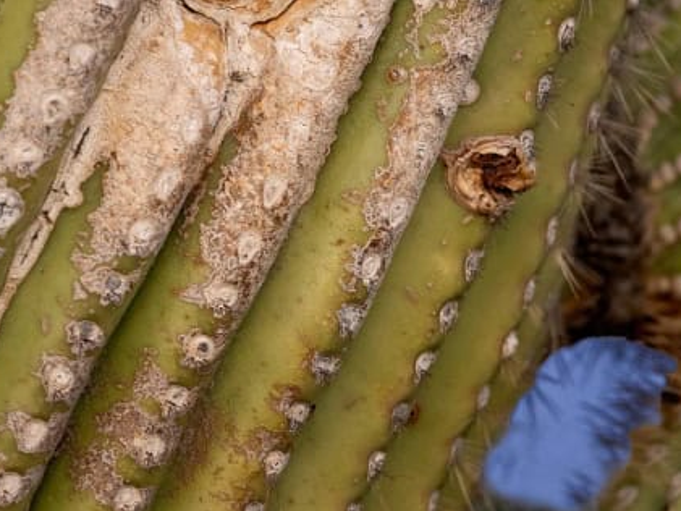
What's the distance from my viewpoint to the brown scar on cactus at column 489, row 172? The brown scar on cactus at column 489, row 172 sits about 88 centimeters away.
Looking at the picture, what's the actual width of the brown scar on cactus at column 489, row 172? roughly 3 centimeters
